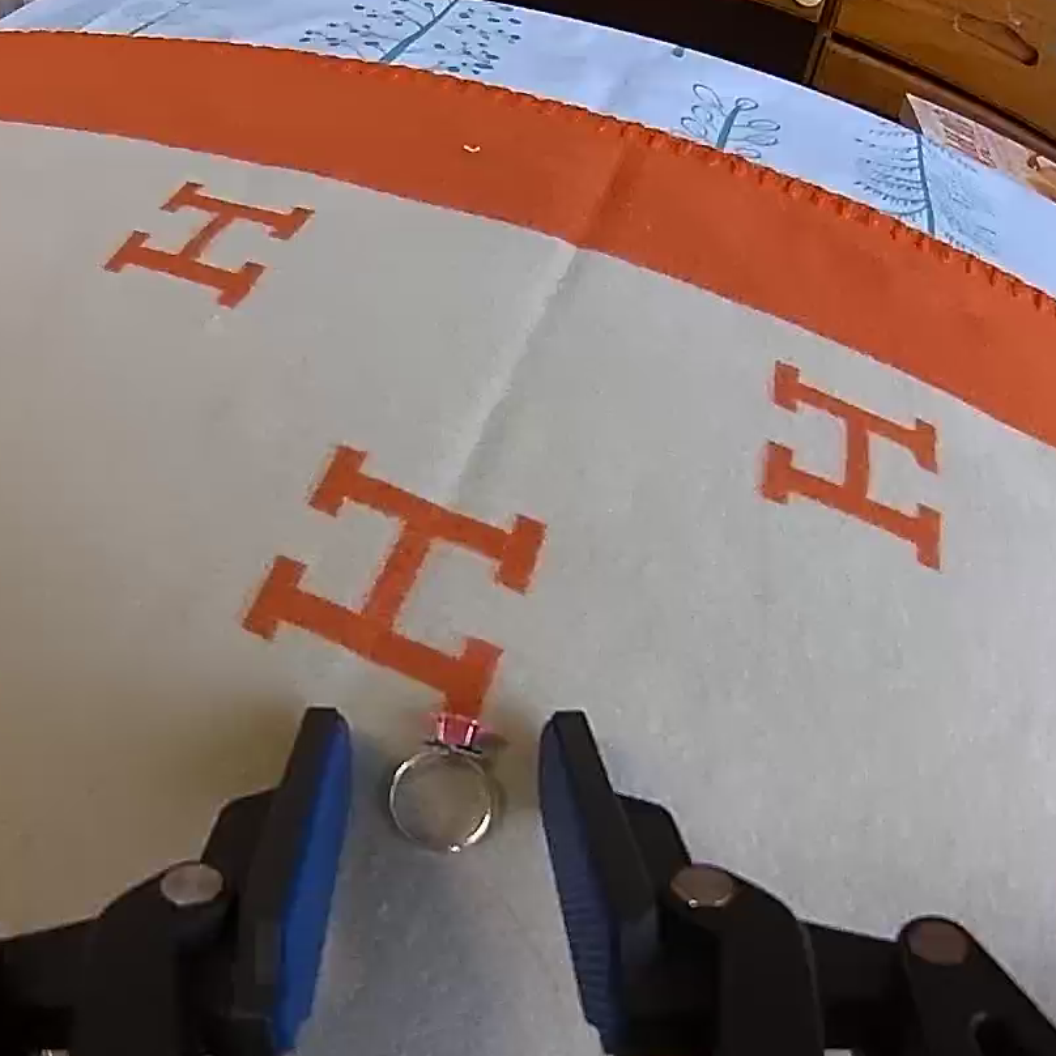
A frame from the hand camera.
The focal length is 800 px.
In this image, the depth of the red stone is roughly 0.12 metres.
